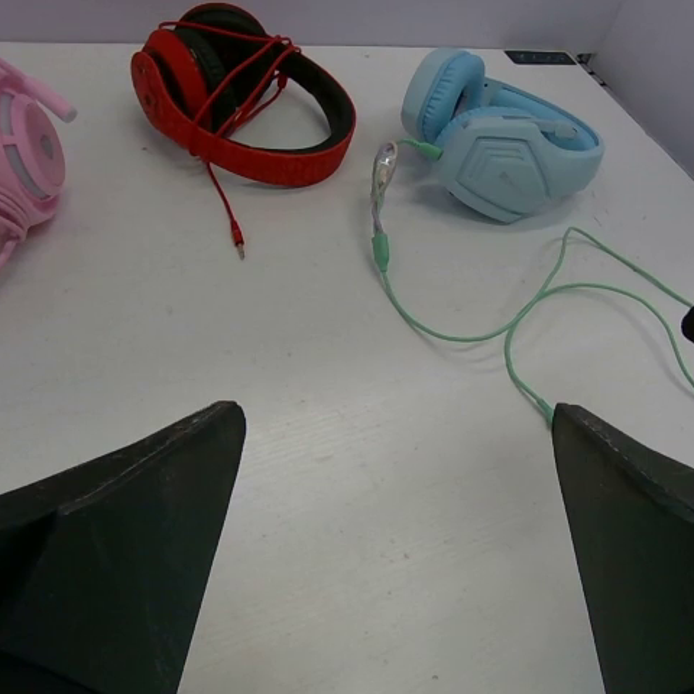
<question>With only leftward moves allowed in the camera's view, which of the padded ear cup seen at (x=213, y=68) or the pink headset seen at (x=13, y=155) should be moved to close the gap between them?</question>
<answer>The padded ear cup</answer>
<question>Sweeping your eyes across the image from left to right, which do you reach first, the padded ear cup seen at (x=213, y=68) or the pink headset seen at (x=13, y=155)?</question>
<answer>The pink headset</answer>
